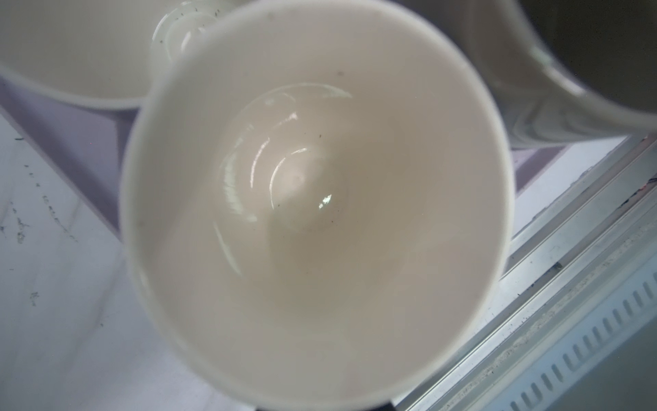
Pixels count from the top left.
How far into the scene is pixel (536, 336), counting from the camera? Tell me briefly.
Roughly 18.2cm from the viewpoint.
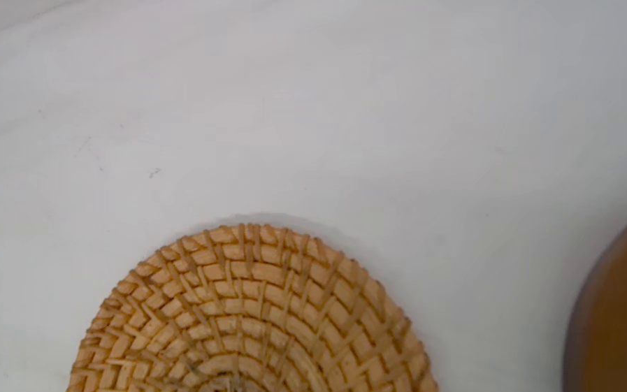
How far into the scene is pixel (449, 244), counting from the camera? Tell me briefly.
Roughly 13.4cm from the viewpoint.
